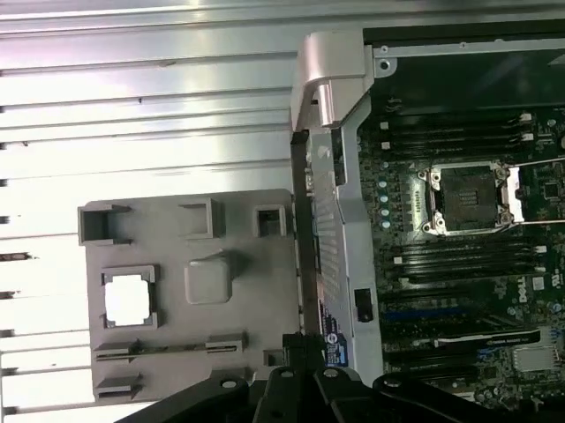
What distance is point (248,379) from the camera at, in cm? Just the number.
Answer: 36
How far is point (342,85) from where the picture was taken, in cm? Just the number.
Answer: 21
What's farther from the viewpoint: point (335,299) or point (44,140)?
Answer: point (44,140)
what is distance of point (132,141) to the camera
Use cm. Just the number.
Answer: 37
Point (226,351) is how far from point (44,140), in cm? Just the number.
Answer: 29
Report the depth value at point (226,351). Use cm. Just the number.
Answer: 34
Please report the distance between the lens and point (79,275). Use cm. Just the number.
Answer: 37
